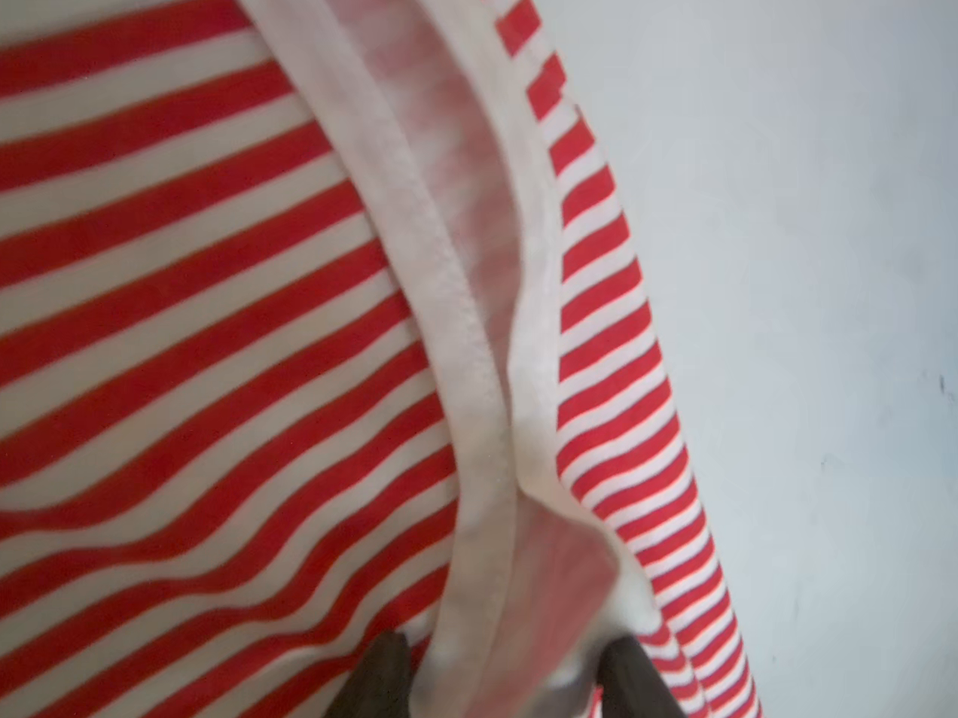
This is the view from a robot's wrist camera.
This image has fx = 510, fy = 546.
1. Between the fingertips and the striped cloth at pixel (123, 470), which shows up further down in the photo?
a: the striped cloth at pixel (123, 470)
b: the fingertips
b
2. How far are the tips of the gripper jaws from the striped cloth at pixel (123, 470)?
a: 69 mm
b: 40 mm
a
